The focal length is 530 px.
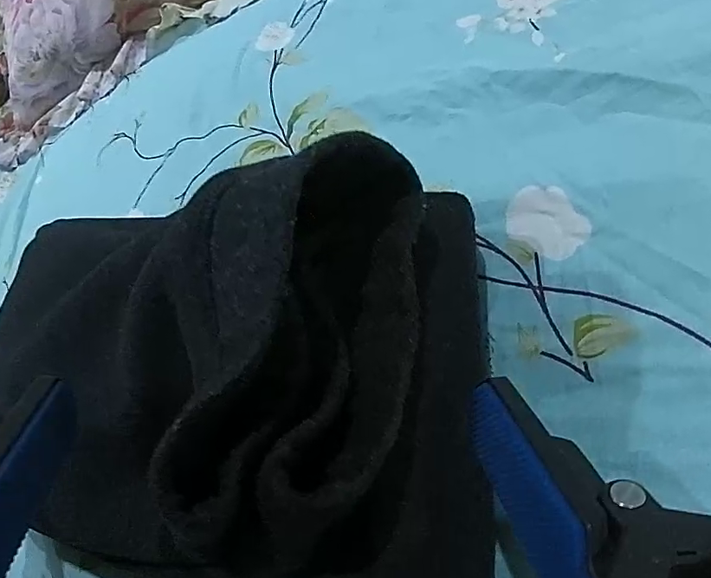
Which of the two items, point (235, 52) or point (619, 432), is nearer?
point (619, 432)

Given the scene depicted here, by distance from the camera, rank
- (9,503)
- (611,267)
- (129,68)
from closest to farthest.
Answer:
(9,503), (611,267), (129,68)

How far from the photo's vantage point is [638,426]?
0.427 ft

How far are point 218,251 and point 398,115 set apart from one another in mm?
143

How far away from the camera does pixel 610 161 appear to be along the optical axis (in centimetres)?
16.7

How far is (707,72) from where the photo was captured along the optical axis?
0.151m

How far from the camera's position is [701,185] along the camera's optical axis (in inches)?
5.58

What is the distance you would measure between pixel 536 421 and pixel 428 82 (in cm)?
18.6

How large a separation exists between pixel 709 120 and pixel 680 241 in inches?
1.86

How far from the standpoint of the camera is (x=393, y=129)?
0.238m

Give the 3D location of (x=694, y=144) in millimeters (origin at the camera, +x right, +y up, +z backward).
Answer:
(116, 44, -148)

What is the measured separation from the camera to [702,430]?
11.7cm

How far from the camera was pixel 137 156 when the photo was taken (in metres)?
0.366

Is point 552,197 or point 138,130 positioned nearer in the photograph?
point 552,197

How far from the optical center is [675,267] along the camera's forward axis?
139mm

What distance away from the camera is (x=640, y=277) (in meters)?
0.146

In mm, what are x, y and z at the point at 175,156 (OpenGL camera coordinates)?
(-120, 89, -335)

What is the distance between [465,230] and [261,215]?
6.8 cm

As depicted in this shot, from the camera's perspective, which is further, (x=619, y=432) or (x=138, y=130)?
(x=138, y=130)

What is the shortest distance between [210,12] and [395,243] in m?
0.363

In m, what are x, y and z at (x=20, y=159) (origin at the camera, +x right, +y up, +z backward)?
(-0.376, 0.141, -0.503)

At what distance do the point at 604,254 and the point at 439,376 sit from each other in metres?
0.067

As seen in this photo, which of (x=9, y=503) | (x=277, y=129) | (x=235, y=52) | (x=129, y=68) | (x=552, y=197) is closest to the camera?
(x=9, y=503)
